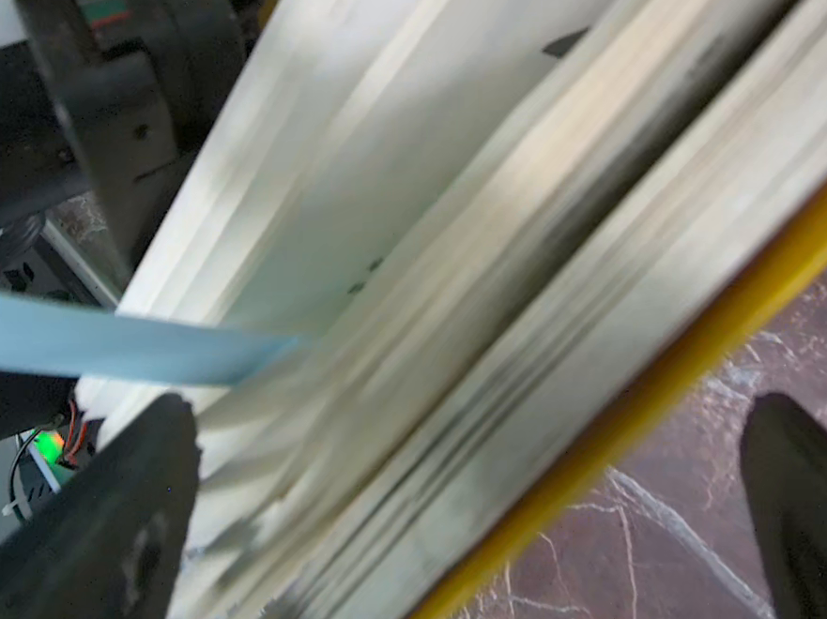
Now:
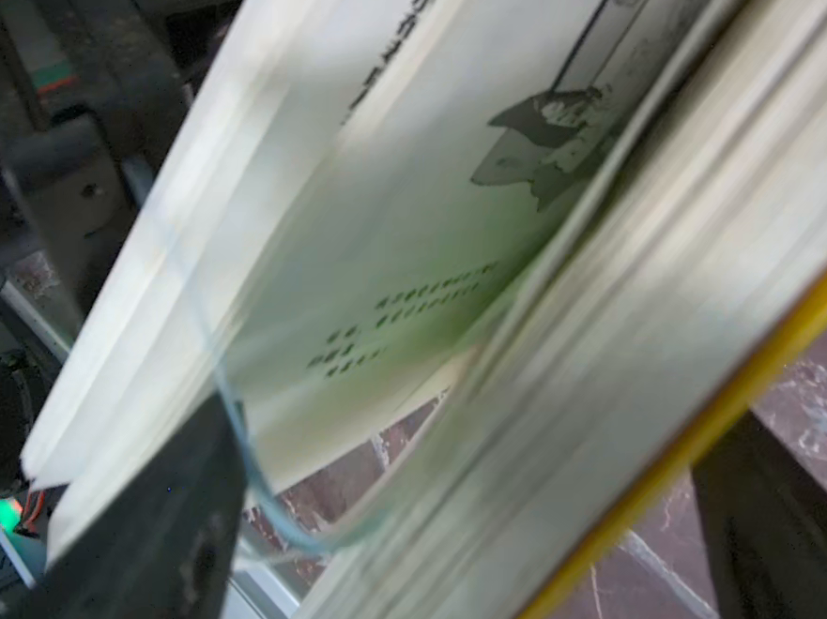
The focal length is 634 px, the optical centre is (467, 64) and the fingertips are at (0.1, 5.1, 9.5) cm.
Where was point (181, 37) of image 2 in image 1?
out of view
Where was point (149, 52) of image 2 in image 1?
out of view
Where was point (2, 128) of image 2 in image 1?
[54, 60]
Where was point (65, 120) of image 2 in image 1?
[118, 56]
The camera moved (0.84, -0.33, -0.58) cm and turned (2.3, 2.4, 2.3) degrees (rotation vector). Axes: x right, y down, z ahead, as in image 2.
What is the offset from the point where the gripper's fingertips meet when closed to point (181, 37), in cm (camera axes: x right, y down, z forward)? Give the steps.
Same point in image 1: out of view, so can't triangulate
Estimated depth ≈ 12.9 cm
Right of the camera = (x - centre x) · depth / focal length = (181 - 467) · 12.9 / 634 = -5.8 cm
Down from the camera = (y - centre y) · depth / focal length = (37 - 64) · 12.9 / 634 = -0.5 cm
Offset = (right, down, depth) - fingertips = (-5.8, -0.5, 12.9) - (0.1, 5.1, 9.5) = (-5.9, -5.6, 3.4) cm
Between the fingers? no
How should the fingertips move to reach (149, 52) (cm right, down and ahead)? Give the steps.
Same point in image 1: out of view, so can't triangulate
Estimated depth ≈ 11.2 cm
Right of the camera = (x - centre x) · depth / focal length = (149 - 467) · 11.2 / 634 = -5.6 cm
Down from the camera = (y - centre y) · depth / focal length = (52 - 64) · 11.2 / 634 = -0.2 cm
Offset = (right, down, depth) - fingertips = (-5.6, -0.2, 11.2) - (0.1, 5.1, 9.5) = (-5.7, -5.3, 1.7) cm
Between the fingers? no
